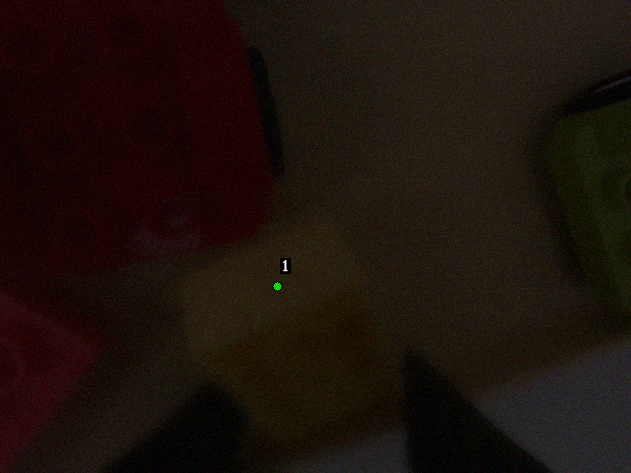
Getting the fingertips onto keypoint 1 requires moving 0.009 m left, 0.035 m up and 0.011 m back.
